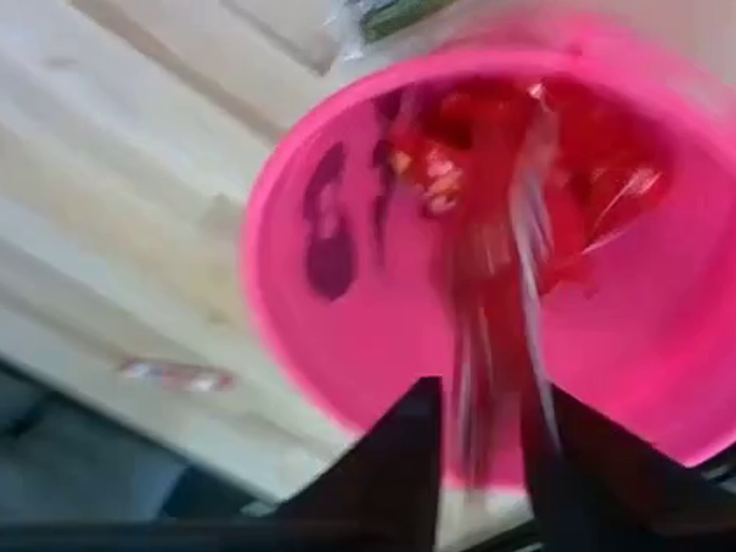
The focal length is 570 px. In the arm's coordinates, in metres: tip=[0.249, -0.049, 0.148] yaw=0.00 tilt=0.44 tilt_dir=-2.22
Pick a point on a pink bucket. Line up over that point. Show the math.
Pink bucket: pixel (722, 350)
Where the gripper would land: (565, 145)
Offset right in the image ≈ 0.056 m
Offset up in the image ≈ -0.029 m
Image right, in the arm's axes = (cos(yaw), sin(yaw)) = (cos(0.00), sin(0.00)) = (1.000, 0.000)
Image up, in the arm's axes = (-sin(yaw), cos(yaw)) = (0.000, 1.000)
Move = offset right × image right + offset up × image up = 0.056 × (1.000, 0.000) + (-0.029) × (0.000, 1.000) = (0.056, -0.029) m
Target = tip + move = (0.249, -0.049) + (0.056, -0.029) = (0.305, -0.078) m
Distance to move = √(0.056² + (-0.029)²) = 0.063 m
Lined up already (within 0.02 m)? 0.063 ≥ 0.02, so no
